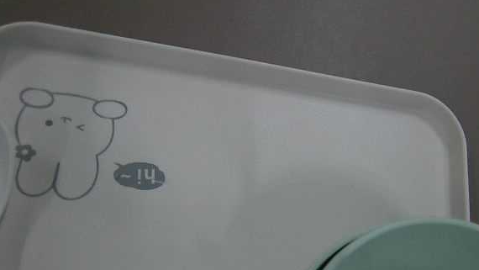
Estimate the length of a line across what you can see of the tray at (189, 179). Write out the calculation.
Actual size ≈ 27.2 cm
Opposite edges: (11, 198), (467, 198)
Size in the image = 467 - 11 = 456 px
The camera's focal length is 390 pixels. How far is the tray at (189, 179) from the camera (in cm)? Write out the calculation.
Depth = focal length × actual size / size in the image = 390 × 27.2 / 456 = 23.3 cm
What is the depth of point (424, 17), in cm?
29.7
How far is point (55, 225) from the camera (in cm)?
21.1
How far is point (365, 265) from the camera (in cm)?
19.3
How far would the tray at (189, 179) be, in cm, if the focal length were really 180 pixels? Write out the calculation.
Depth = focal length × actual size / size in the image = 180 × 27.2 / 456 = 10.7 cm
